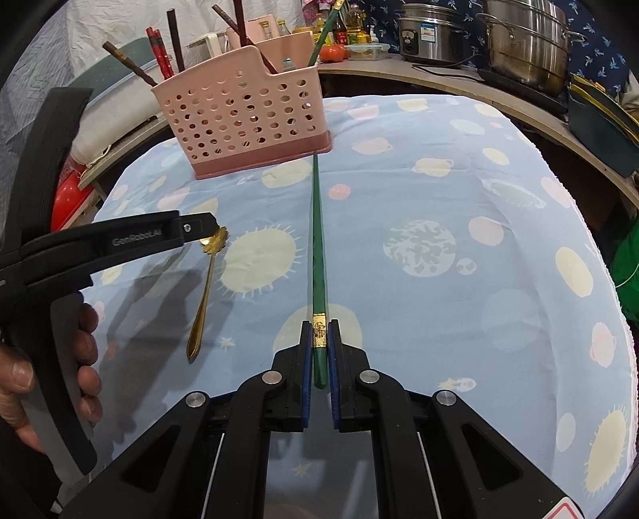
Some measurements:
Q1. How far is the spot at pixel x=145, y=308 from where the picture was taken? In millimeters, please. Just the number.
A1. 176

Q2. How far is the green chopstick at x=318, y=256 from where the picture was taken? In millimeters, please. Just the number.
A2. 164

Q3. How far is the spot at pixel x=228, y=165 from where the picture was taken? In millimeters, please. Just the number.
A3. 273

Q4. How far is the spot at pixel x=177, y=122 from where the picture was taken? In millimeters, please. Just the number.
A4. 220

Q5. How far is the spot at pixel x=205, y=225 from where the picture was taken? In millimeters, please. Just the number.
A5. 170

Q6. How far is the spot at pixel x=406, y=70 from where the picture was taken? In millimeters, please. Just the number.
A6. 506

